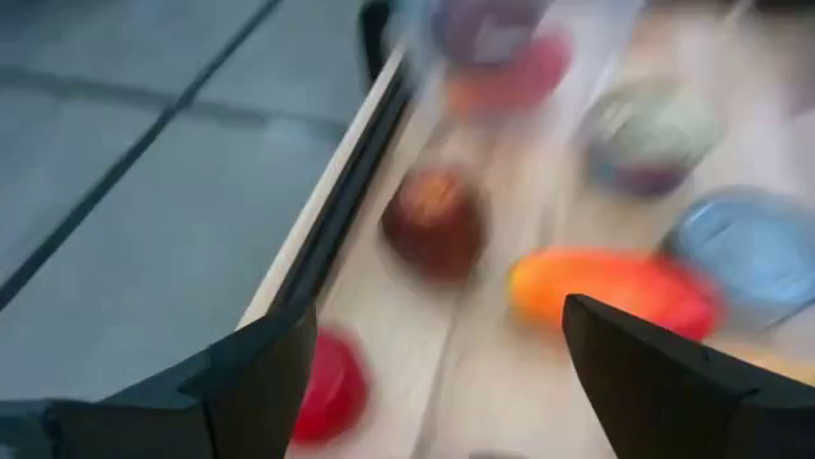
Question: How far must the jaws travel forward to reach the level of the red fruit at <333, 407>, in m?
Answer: 0.070 meters

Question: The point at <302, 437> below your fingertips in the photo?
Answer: yes

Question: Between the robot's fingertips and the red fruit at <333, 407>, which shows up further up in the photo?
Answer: the robot's fingertips

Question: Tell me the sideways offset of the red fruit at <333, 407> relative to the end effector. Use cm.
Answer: left by 5.0 centimeters

